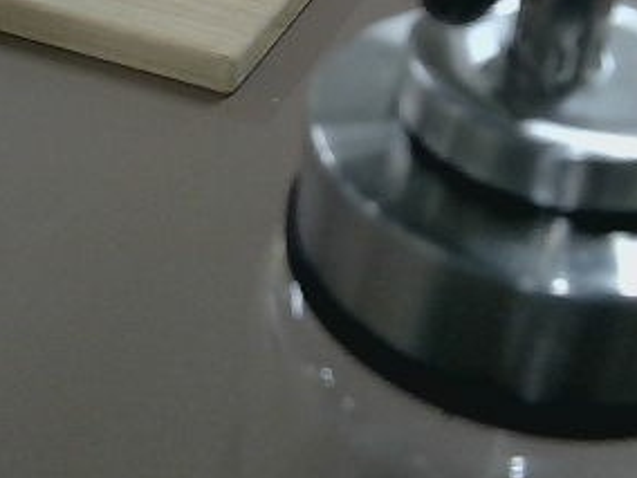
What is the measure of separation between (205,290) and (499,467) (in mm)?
222

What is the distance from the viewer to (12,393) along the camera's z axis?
27.9 cm

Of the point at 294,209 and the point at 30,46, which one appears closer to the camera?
the point at 294,209

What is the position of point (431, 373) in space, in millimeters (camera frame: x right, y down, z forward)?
(10, 12, 94)

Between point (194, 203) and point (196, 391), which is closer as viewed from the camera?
point (196, 391)

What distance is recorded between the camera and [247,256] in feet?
1.066

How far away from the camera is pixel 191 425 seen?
0.275 metres

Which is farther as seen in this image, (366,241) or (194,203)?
(194,203)

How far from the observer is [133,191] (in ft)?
1.127

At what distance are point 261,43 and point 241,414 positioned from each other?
0.560ft

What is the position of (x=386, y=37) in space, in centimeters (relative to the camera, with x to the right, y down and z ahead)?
(0.7, -2.2, 11.0)

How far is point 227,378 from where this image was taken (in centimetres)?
28.8

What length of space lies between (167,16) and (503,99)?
32.3 centimetres

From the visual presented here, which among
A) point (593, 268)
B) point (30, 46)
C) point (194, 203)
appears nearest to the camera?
point (593, 268)

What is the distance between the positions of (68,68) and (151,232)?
0.332 feet

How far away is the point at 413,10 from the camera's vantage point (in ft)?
1.467

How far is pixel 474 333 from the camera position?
90 millimetres

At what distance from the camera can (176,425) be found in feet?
0.902

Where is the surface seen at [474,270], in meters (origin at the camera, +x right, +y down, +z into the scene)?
(0.013, 0.003, 0.088)

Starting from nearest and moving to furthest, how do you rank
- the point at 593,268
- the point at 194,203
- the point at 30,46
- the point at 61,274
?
the point at 593,268 < the point at 61,274 < the point at 194,203 < the point at 30,46

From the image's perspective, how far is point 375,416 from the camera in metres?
0.099
